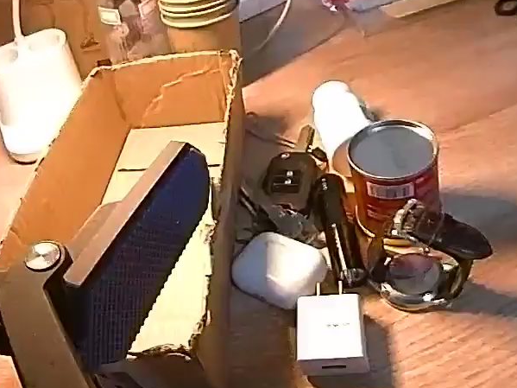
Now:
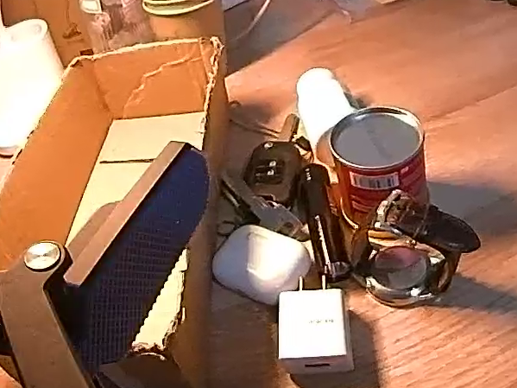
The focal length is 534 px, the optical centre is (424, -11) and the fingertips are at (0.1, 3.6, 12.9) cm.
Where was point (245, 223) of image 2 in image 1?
[263, 230]
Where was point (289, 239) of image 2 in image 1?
[307, 246]
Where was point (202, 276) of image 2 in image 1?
[223, 281]
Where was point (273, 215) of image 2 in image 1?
[290, 223]
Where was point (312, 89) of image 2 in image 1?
[328, 101]
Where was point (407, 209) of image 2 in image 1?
[423, 218]
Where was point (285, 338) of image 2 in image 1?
[303, 341]
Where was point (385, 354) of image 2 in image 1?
[399, 357]
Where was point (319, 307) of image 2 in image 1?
[336, 312]
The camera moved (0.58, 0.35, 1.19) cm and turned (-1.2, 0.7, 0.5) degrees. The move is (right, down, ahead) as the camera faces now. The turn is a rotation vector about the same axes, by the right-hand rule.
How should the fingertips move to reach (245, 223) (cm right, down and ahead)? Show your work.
Match in image 1: (263, 230)
Lens distortion: too large to triangulate
Estimated depth ≈ 29.6 cm
Right of the camera ≈ -11.1 cm
Down from the camera ≈ 14.6 cm
Offset = (right, down, depth) - fingertips = (-11.1, 14.6, 29.6) - (0.1, 3.6, 12.9) = (-11.2, 11.0, 16.7) cm
Is that point where the fingertips would close? no
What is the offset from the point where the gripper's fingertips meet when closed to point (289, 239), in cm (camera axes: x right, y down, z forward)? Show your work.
Match in image 1: (307, 246)
Lens distortion: too large to triangulate
Estimated depth ≈ 27.4 cm
Right of the camera ≈ -7.7 cm
Down from the camera ≈ 14.3 cm
Offset = (right, down, depth) - fingertips = (-7.7, 14.3, 27.4) - (0.1, 3.6, 12.9) = (-7.8, 10.7, 14.5) cm
Is that point where the fingertips would close? no
